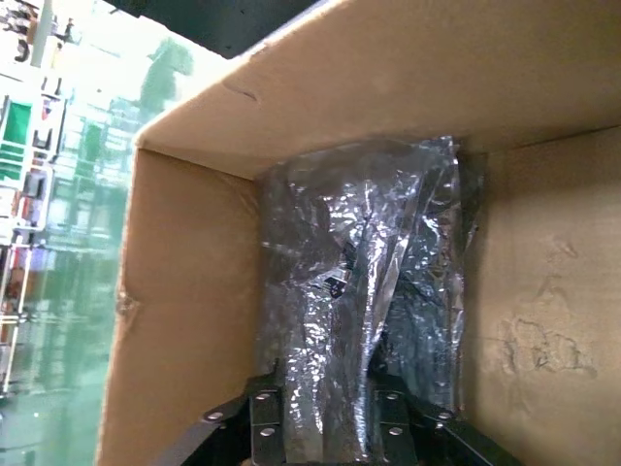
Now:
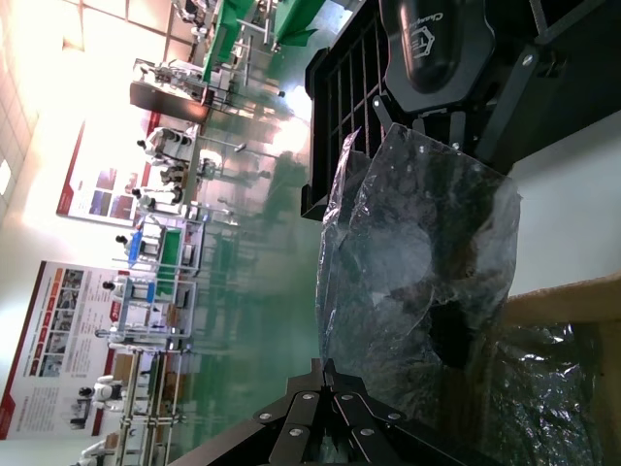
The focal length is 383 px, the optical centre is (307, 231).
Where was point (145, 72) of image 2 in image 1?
out of view
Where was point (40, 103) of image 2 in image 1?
out of view
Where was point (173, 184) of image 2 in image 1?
[16, 37]
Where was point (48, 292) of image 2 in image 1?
out of view
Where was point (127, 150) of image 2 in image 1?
out of view
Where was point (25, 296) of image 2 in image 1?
out of view
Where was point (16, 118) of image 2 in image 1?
out of view
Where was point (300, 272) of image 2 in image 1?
hidden
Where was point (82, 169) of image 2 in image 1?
out of view
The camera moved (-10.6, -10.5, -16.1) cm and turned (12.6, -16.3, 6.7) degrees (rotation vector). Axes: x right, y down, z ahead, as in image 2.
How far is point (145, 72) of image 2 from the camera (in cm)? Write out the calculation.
Same point in image 1: out of view, so can't triangulate
Estimated depth ≈ 643.5 cm
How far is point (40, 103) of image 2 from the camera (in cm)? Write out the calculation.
Same point in image 1: out of view, so can't triangulate
Estimated depth ≈ 655.5 cm
